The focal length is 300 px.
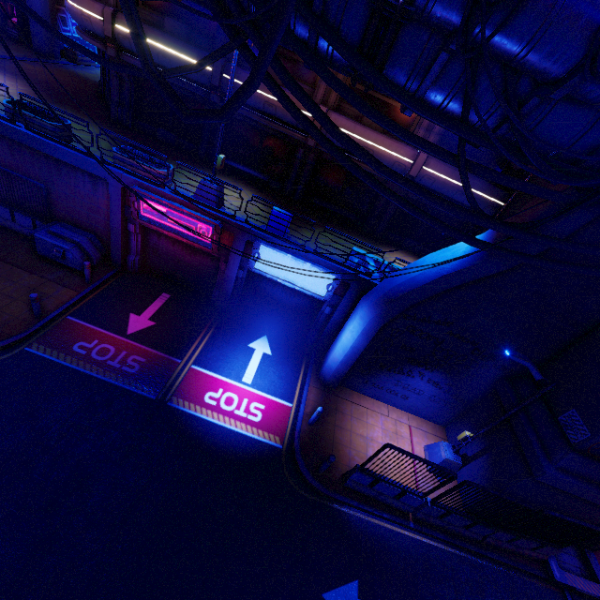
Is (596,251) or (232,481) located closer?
(596,251)

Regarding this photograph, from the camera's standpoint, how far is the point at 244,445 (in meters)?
10.4

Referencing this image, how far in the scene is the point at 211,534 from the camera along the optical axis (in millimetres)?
8281

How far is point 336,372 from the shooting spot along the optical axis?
12812mm

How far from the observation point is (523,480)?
31.5 ft

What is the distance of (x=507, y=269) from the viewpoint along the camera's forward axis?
930cm

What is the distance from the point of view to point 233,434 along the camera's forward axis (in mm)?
10539

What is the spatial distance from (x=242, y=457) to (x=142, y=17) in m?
19.4

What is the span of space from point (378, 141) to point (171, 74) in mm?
11160

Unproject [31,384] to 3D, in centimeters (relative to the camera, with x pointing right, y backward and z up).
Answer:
(-848, -947, -268)

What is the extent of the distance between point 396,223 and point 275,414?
1225 centimetres

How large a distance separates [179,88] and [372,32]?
14443 mm

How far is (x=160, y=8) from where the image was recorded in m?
13.6

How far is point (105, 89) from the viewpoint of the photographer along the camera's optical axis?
1777 cm

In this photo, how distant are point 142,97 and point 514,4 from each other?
17.9m

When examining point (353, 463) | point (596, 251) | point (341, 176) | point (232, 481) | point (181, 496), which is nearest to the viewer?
point (596, 251)

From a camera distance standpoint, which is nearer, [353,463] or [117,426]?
[117,426]

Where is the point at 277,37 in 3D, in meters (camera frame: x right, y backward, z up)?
(-0.11, -1.51, 1.32)

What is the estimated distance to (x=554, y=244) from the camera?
5.43 m

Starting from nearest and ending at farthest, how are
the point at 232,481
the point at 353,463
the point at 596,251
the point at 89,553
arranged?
the point at 596,251 → the point at 89,553 → the point at 232,481 → the point at 353,463

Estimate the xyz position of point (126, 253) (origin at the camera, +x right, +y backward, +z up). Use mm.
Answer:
(-8197, -14141, 2187)

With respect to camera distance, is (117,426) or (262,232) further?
(262,232)

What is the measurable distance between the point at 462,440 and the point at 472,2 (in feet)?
41.4
